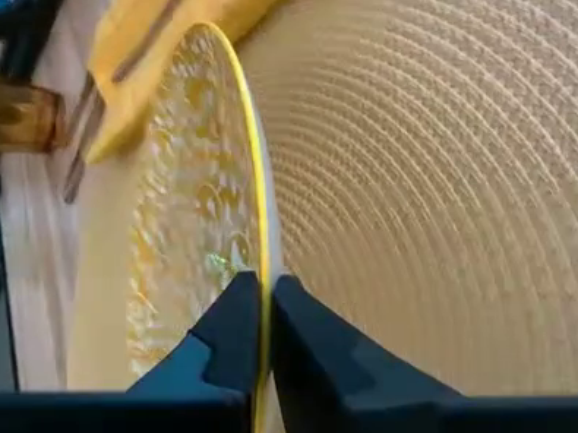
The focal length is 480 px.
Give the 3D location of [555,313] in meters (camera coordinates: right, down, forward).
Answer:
(0.070, 0.026, 0.138)

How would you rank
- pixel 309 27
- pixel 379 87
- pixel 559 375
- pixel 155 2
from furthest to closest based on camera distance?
pixel 155 2 > pixel 309 27 > pixel 379 87 > pixel 559 375

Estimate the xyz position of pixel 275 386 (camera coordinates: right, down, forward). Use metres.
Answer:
(-0.003, 0.033, 0.093)

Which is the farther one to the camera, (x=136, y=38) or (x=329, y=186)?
(x=136, y=38)

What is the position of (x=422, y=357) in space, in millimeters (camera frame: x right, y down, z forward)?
(42, 45, 160)

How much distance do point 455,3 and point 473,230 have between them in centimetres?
7.5

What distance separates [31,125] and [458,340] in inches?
15.64

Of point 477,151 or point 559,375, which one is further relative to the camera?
point 477,151

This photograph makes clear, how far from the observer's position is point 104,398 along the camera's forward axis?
0.107ft

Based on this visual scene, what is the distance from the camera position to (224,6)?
0.734 feet

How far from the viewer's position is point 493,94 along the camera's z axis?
15.4 cm

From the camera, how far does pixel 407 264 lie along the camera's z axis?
0.17 m

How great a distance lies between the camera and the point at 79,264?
1.158 feet

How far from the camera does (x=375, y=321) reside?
17.2 centimetres

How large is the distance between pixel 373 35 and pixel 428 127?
0.04 metres

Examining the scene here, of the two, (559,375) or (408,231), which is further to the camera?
(408,231)

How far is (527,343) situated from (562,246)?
28 millimetres

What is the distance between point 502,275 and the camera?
0.484 feet

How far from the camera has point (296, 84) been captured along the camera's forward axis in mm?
211

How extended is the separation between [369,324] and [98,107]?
0.28m

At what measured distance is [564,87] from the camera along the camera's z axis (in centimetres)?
14.2

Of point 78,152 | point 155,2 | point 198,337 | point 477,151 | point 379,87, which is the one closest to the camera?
point 198,337
